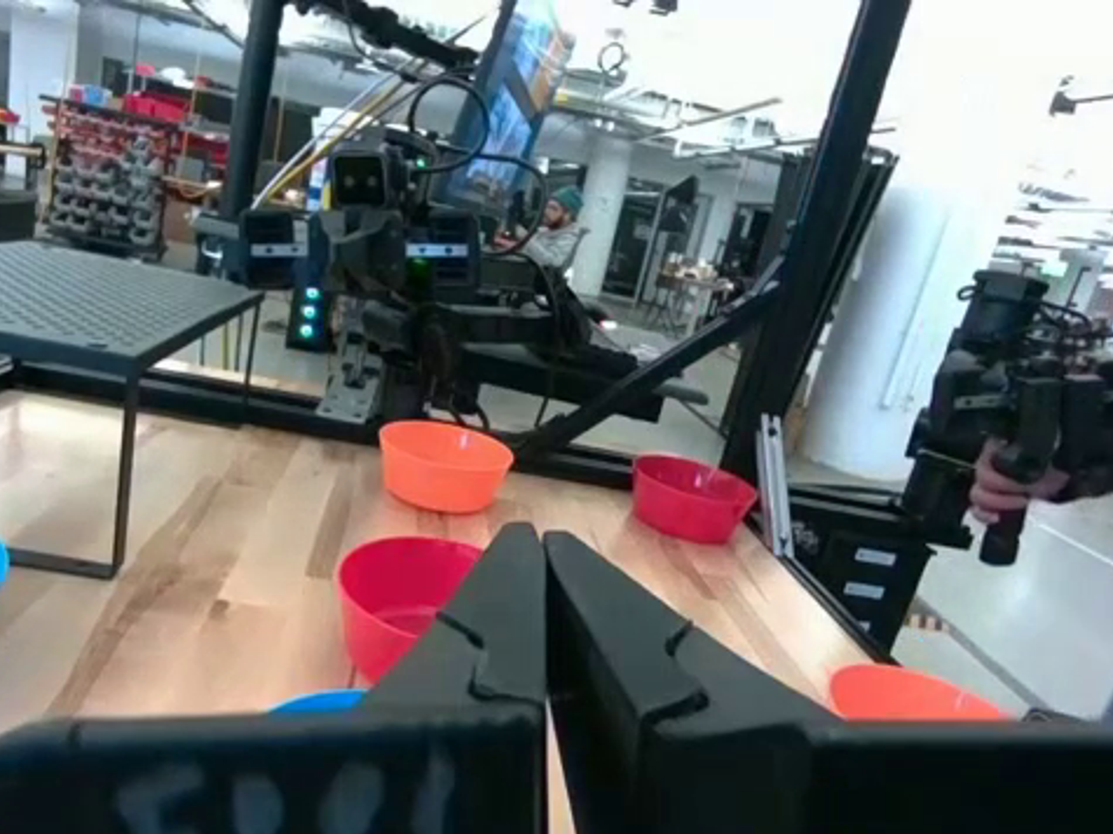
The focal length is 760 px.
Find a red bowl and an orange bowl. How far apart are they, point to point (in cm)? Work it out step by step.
Red bowl: pixel (694, 502), depth ≈ 65.8 cm
Orange bowl: pixel (455, 479), depth ≈ 59.4 cm
Gap across the image ≈ 20.7 cm
Depth gap = 65.8 - 59.4 = 6.4 cm
Total distance = √(gap across the image² + depth gap²) = √(20.7² + 6.4²) = 21.7 cm
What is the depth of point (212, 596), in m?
0.434
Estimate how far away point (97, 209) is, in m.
3.757
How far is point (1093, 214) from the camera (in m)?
3.132
